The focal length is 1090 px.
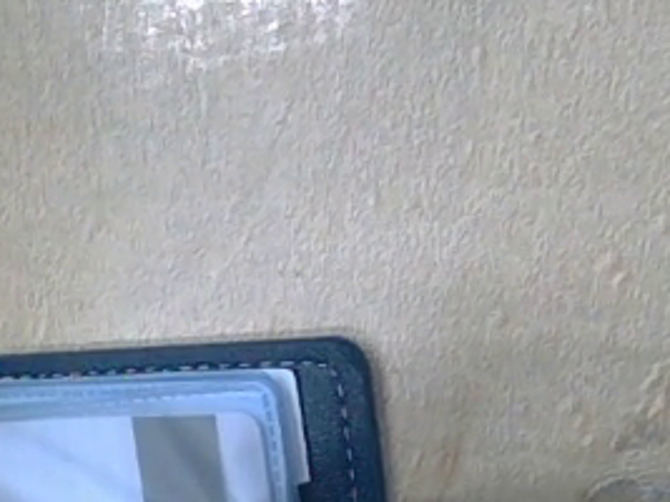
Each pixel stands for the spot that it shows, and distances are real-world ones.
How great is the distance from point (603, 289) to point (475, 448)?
1.04 inches

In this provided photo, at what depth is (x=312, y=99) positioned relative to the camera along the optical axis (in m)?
0.139

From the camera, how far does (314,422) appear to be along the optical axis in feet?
0.474

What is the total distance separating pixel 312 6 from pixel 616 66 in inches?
1.45

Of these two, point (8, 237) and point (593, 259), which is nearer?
point (593, 259)

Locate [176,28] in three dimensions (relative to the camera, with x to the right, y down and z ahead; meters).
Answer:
(-0.020, -0.028, 0.143)

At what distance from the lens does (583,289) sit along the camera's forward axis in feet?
0.438

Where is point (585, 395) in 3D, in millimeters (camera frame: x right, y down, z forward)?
(31, 18, 136)

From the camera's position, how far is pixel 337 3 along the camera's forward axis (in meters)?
0.137

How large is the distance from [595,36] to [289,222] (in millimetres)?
43

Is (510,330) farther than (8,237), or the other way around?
(8,237)

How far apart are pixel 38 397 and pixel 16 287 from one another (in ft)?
0.054

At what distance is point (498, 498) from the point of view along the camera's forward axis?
0.465 feet

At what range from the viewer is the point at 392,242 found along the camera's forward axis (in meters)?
0.140

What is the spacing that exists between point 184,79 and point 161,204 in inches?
0.66

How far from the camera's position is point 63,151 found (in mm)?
152

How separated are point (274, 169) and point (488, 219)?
0.028m

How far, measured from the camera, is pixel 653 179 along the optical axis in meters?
0.129

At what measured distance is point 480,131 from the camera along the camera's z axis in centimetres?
13.4

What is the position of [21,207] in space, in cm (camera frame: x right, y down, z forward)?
(-4.5, -0.6, 15.6)
